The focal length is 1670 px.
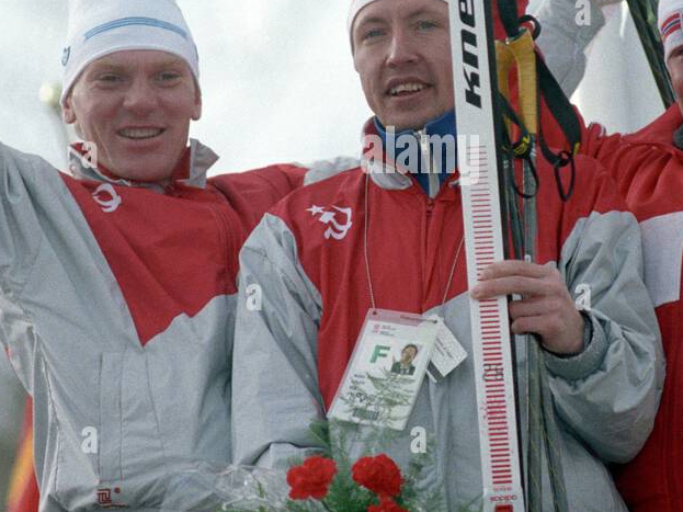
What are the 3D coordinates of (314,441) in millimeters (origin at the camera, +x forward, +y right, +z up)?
(3003, -48, -330)

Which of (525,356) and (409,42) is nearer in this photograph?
(525,356)

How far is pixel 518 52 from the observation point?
309 centimetres

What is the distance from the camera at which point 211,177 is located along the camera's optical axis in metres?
3.86

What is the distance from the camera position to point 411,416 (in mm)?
3009

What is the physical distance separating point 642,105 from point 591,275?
140 centimetres

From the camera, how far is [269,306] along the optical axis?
321cm

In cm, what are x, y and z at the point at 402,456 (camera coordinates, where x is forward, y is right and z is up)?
(297, 11, -35)

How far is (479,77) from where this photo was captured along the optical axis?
9.27ft

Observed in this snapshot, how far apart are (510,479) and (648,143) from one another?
3.59 ft

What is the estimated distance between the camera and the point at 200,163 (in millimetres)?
3674

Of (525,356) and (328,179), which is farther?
(328,179)

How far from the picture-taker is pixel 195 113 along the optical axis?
3.67 m

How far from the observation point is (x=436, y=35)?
3362 mm

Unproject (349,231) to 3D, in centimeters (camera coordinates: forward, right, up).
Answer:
(327, 2, 5)

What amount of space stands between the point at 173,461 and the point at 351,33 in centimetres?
96

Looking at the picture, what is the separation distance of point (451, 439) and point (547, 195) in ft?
1.70

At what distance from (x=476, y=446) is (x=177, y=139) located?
3.36 feet

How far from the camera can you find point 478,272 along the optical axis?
2826 millimetres

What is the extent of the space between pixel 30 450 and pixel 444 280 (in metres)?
1.52
